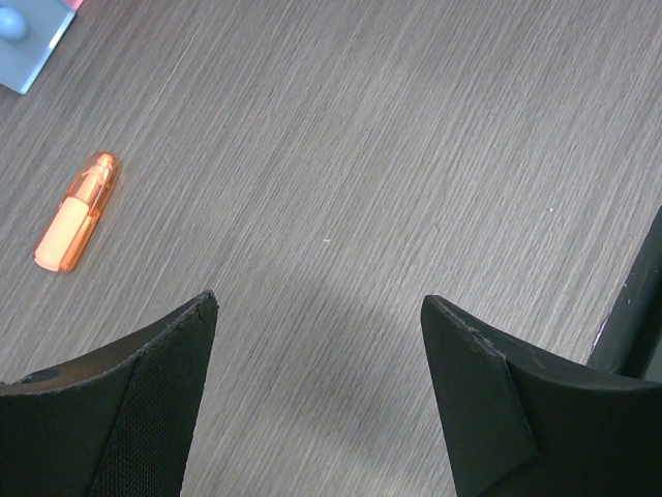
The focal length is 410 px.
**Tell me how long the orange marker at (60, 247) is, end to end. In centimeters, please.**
about 8.4 cm

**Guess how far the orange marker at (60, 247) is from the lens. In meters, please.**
about 0.261 m

